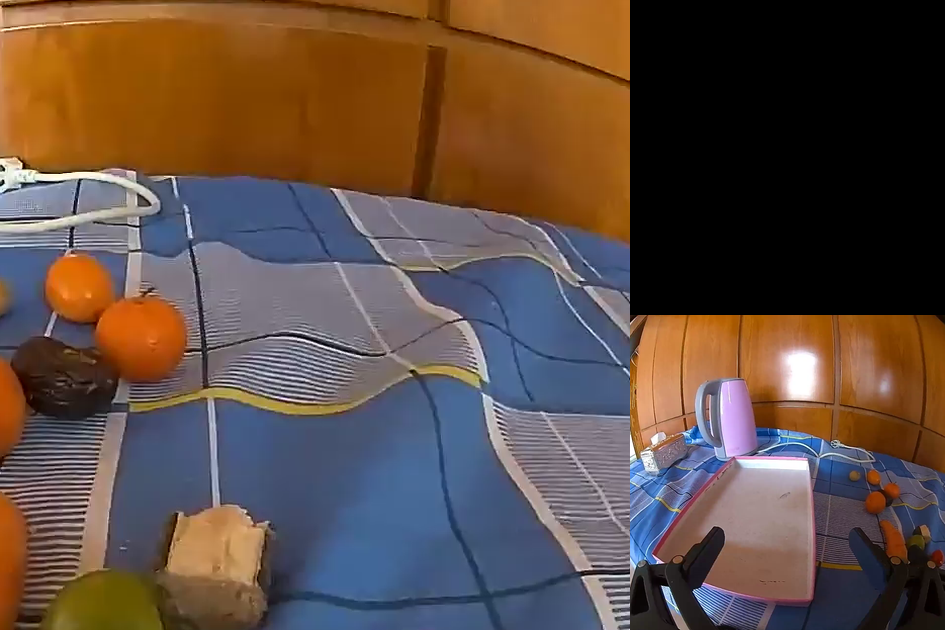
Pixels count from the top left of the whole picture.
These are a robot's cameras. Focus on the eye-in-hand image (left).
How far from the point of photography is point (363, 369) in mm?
293

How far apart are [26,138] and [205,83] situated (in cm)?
15.9

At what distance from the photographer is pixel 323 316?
0.34 metres

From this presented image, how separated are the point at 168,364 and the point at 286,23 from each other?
0.36 m

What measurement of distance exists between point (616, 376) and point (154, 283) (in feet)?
0.90

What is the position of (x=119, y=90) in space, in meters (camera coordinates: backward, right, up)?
(-0.485, -0.150, 0.195)

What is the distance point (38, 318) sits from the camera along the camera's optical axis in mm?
296

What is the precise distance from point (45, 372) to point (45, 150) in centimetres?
34.6

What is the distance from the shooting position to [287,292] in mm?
352

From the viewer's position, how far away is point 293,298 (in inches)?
13.61

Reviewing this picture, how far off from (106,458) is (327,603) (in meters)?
0.10

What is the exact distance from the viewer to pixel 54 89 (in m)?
0.47

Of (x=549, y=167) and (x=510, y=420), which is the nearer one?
(x=510, y=420)

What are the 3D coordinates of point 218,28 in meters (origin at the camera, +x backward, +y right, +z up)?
(-0.482, -0.063, 0.244)

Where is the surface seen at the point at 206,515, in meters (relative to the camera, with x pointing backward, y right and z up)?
(-0.159, -0.028, -0.054)

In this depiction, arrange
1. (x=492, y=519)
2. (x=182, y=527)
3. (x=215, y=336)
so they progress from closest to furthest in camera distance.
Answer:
(x=182, y=527)
(x=492, y=519)
(x=215, y=336)

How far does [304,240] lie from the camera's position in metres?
0.43

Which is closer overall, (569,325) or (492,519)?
(492,519)

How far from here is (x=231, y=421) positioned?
0.774ft

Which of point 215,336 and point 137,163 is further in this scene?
point 137,163

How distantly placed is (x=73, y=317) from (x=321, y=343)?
0.12 meters

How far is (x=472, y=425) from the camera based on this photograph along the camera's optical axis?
0.825 ft

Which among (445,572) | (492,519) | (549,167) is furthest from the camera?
(549,167)
